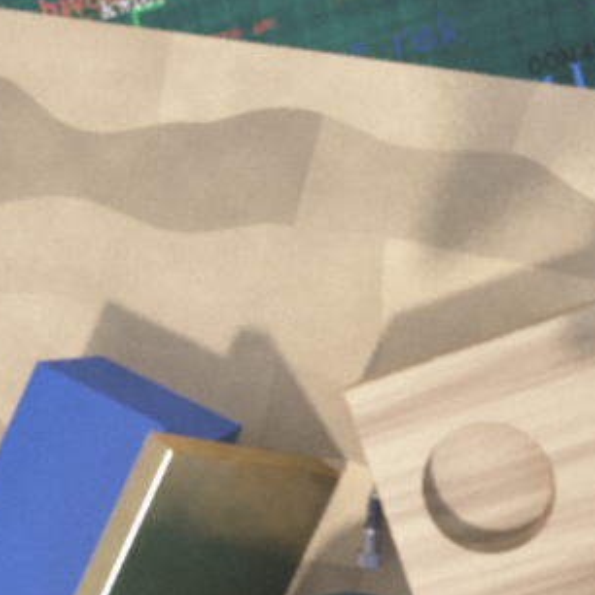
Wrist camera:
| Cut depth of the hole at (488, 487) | 1.0 cm |
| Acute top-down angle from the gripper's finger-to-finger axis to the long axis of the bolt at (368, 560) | 82 degrees |
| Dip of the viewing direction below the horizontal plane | 78 degrees |
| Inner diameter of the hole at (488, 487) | 3.6 cm |
